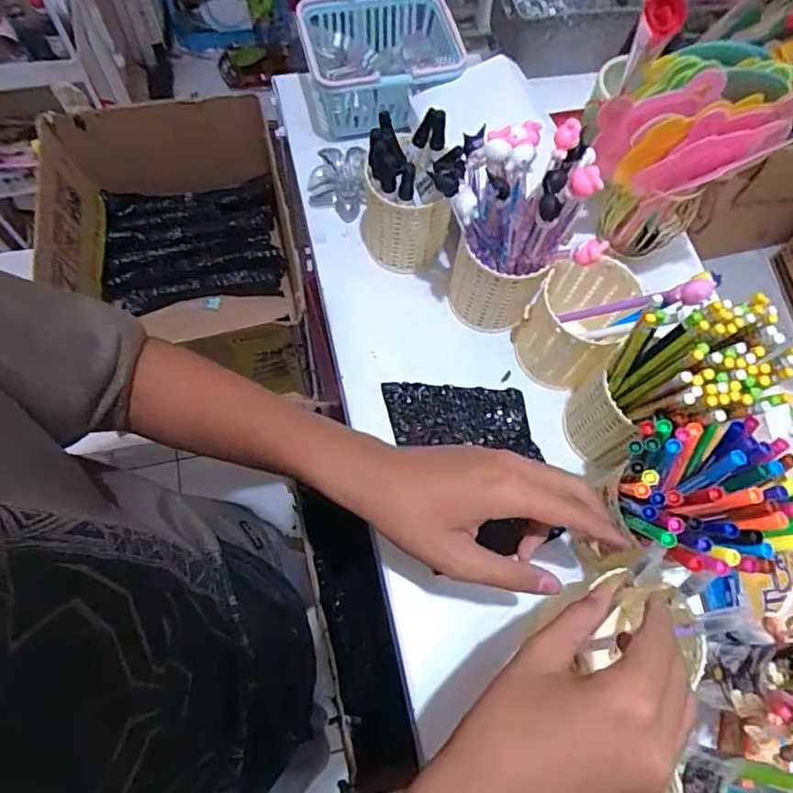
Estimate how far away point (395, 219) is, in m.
0.512
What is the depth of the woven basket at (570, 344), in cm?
50.6
